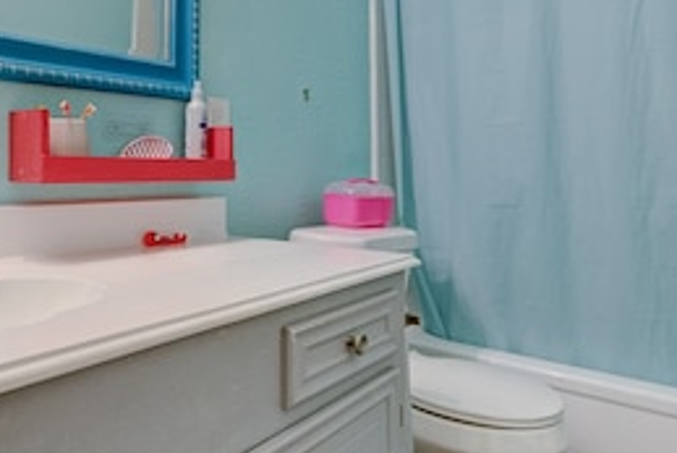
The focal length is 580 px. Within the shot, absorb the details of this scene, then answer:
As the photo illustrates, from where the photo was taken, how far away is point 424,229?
1950 millimetres

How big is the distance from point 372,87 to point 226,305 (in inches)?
57.3

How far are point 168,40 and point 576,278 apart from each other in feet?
4.14

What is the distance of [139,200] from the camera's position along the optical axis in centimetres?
113

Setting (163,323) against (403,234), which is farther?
(403,234)

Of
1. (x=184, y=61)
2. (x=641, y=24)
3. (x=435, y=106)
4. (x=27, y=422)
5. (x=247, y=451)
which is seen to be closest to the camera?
(x=27, y=422)

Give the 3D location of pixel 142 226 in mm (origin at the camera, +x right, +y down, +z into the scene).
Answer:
(-408, -5, 1125)

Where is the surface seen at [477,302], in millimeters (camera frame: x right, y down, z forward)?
(384, 213, 1877)

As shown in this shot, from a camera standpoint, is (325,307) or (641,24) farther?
(641,24)

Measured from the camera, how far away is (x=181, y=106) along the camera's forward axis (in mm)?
1241

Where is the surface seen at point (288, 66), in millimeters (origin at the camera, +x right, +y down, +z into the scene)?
(-158, -451, 1575)

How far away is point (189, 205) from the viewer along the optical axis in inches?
47.9

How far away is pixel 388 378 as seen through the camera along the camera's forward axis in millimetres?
1051

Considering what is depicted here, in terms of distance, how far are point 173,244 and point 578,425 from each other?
119cm

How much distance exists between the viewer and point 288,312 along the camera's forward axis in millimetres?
794

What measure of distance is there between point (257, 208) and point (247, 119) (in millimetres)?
231

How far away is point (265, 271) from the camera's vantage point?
898 mm

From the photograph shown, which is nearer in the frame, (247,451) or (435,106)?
(247,451)

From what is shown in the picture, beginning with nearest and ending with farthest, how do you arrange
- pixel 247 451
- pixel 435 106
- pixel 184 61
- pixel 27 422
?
pixel 27 422, pixel 247 451, pixel 184 61, pixel 435 106

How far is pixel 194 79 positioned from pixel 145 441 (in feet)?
2.81

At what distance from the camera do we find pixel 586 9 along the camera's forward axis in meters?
1.65

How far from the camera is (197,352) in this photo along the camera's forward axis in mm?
652

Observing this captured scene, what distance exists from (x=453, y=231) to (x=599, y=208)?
0.40 meters
